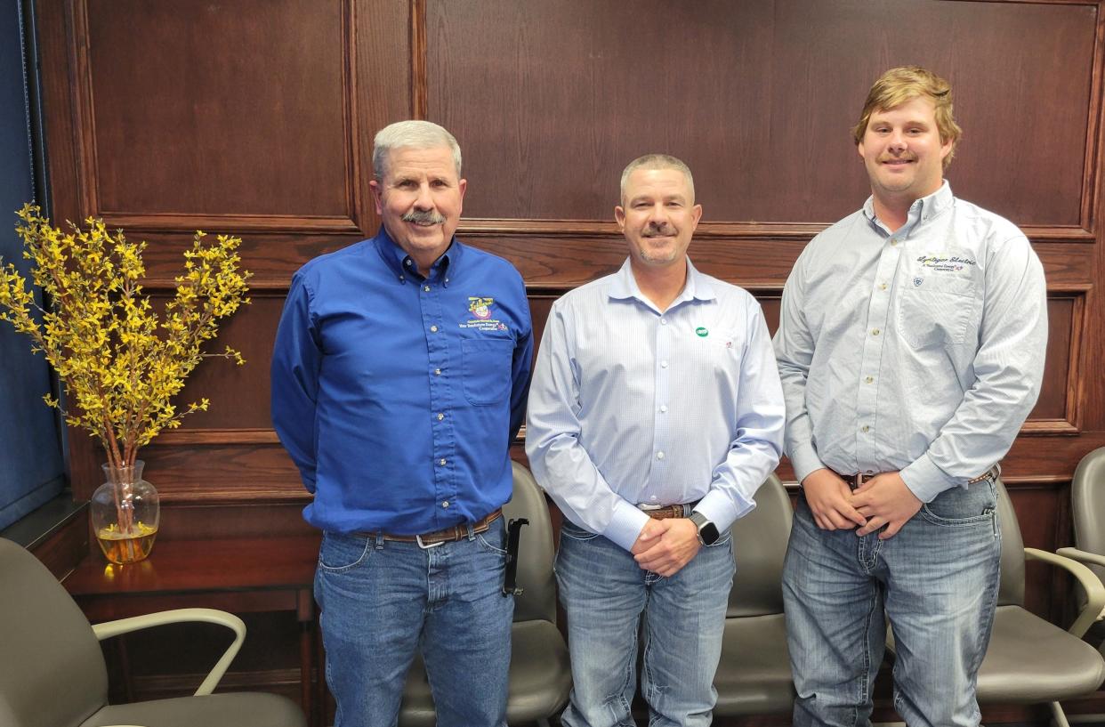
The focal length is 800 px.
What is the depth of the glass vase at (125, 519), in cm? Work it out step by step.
Edge pixels: (125, 466), (124, 564)
Actual size ≈ 27.4 cm
Apparent size = √((125 − 124)² + (564 − 466)²) = 98 px
Distance = focal length × actual size / apparent size = 800 × 27.4 / 98 = 223.7 cm
